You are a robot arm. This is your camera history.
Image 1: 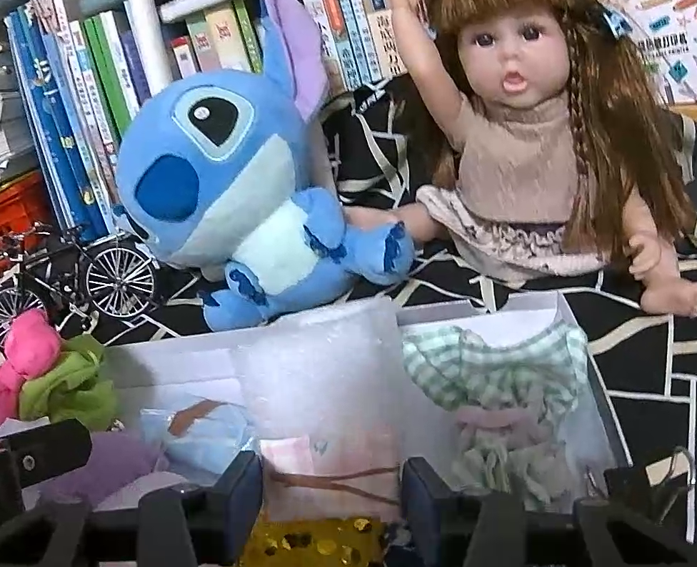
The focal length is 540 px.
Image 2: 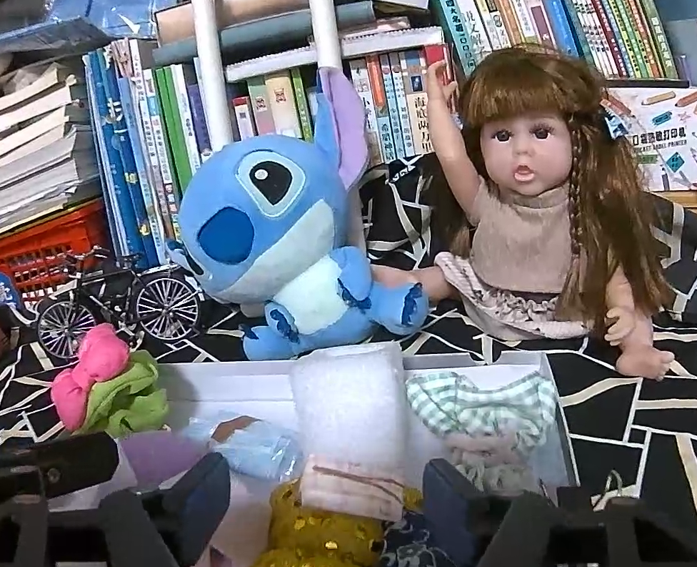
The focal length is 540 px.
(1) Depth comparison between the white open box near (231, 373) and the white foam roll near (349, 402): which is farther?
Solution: the white open box
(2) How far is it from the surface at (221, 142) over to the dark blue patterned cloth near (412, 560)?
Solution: ~0.403 m
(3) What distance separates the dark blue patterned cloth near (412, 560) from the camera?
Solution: ~0.182 m
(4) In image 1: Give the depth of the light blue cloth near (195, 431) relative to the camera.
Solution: ~0.256 m
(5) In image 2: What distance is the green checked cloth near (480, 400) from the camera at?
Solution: ~0.241 m
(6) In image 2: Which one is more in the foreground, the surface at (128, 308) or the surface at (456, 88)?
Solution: the surface at (456, 88)
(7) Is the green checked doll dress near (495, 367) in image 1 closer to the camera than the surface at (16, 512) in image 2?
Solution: no
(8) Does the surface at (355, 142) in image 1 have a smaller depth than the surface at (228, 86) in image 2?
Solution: yes
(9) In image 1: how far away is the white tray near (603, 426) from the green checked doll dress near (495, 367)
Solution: ~0.050 m
